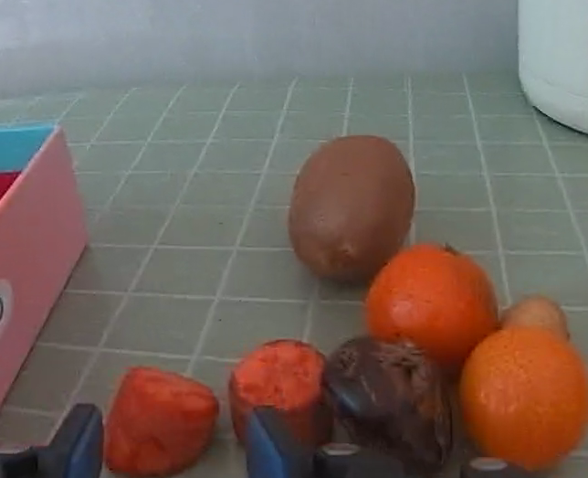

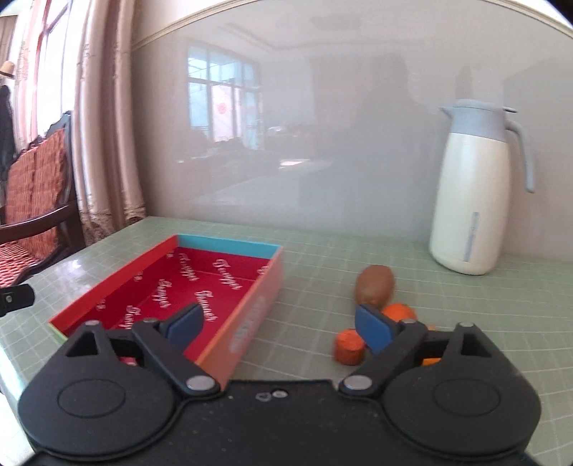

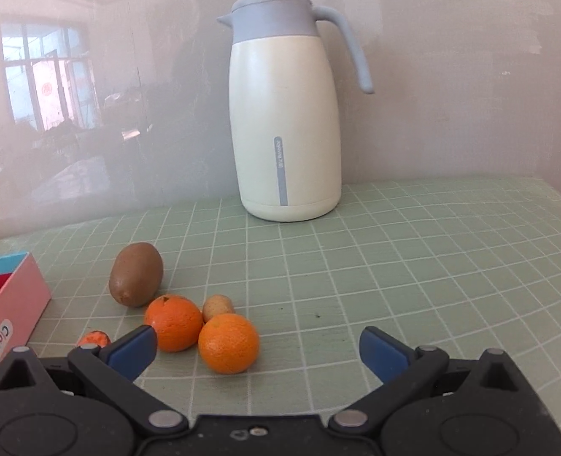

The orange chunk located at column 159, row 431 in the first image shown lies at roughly 0.177 m from the camera.
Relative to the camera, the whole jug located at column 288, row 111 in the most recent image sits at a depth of 0.300 m.
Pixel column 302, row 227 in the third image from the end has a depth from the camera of 0.238 m.
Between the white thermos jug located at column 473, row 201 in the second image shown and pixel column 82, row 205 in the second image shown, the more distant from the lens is pixel column 82, row 205 in the second image shown.
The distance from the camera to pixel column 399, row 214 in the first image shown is 0.237 m.
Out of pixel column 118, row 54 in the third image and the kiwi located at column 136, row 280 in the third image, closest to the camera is the kiwi located at column 136, row 280 in the third image.
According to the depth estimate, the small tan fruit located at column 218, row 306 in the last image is 0.208 m from the camera.
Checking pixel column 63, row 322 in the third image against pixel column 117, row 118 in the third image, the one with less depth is pixel column 63, row 322 in the third image.
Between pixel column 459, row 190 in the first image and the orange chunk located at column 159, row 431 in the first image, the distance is 0.184 m.
